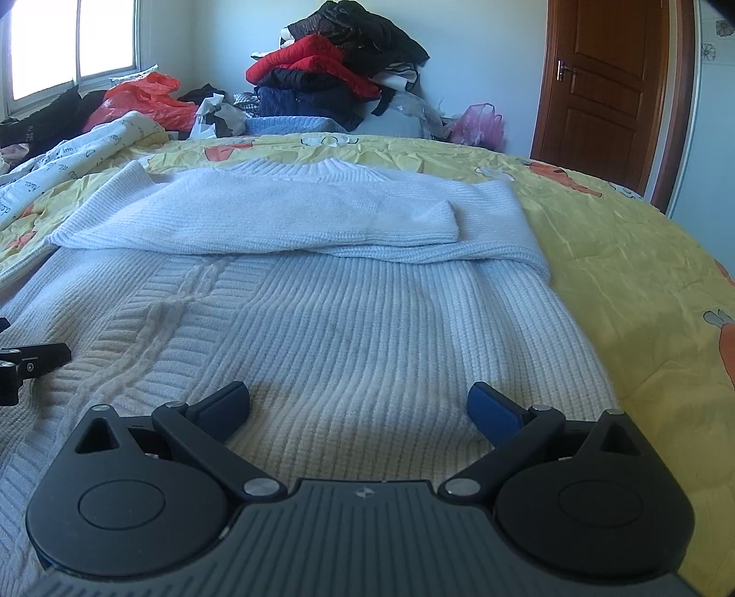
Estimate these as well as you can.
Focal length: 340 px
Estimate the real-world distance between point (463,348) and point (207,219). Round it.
8 in
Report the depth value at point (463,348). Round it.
7 in
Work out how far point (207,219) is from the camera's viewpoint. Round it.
10 in
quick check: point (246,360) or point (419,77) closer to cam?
point (246,360)
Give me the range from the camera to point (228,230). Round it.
9 in
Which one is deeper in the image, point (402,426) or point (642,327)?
point (642,327)
